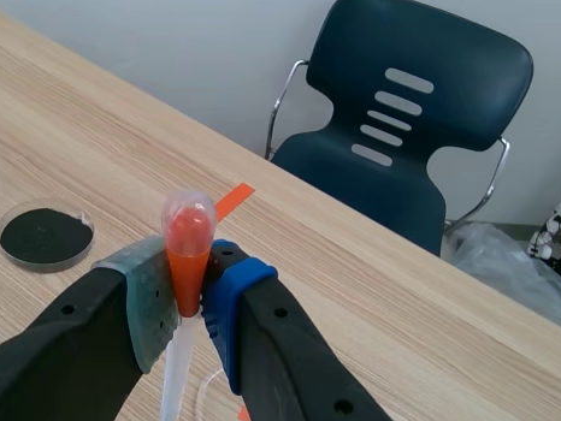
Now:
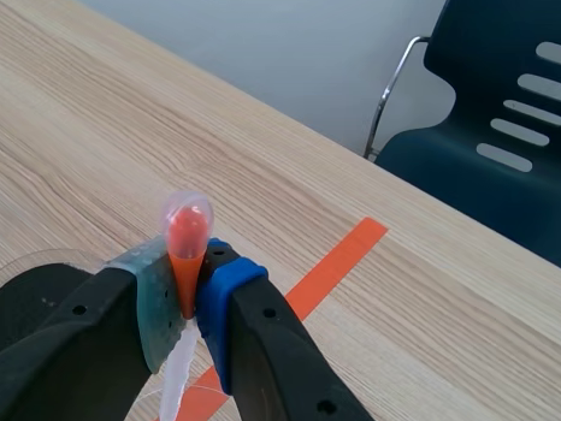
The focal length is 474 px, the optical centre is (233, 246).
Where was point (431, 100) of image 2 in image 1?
[315, 109]
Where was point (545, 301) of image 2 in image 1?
[345, 229]
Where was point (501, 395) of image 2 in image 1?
[311, 275]
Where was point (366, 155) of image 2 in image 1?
[267, 153]
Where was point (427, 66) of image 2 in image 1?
[310, 83]
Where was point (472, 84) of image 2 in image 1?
[343, 98]
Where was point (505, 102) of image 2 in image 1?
[368, 112]
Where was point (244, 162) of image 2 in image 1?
[163, 149]
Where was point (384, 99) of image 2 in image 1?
[276, 108]
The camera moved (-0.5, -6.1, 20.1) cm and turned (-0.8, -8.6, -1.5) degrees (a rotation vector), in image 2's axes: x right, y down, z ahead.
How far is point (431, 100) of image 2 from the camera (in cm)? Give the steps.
In image 1: (315, 109)
Lens distortion: small
With the camera's turn undone = (315, 109) rotated by (0.8, 8.6, 1.5) degrees = (395, 100)
Shift in x = 395 - 431 = -36 px
Pixels from centre = 395 - 233 = 162 px
Depth = (focal length × move right - pixels from centre × move ahead) / shift = (474 × (-0.5) - 162 × 20.1) / (-36) = (-237 - 3256.2) / (-36) = -3493.2 / (-36) = 97.0 cm
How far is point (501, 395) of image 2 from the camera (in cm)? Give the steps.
In image 1: (311, 275)
Lens distortion: small
With the camera's turn undone = (311, 275) rotated by (0.8, 8.6, 1.5) degrees = (386, 272)
Shift in y = 272 - 395 = -123 px
Pixels from centre = 272 - 246 = 26 px
Depth = (focal length × move down - pixels from centre × move ahead) / shift = (474 × (-6.1) - 26 × 20.1) / (-123) = (-2891.4 - 522.6) / (-123) = -3414 / (-123) = 27.8 cm
